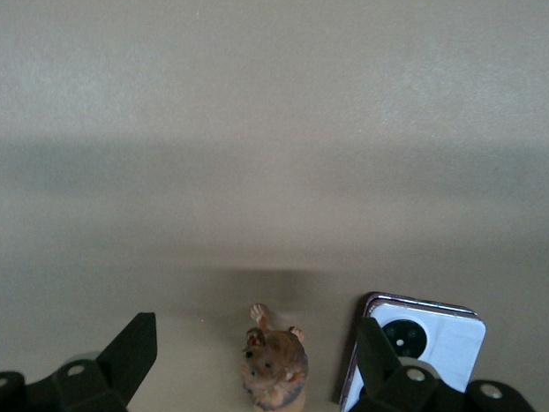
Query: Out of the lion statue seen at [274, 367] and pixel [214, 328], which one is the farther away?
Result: pixel [214, 328]
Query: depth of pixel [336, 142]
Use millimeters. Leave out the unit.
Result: 196
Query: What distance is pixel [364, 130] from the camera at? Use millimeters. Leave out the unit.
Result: 195
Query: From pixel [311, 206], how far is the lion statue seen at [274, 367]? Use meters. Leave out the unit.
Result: 0.091
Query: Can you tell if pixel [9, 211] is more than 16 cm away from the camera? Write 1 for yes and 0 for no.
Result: 1
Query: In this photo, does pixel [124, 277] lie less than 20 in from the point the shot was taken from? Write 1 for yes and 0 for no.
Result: 1
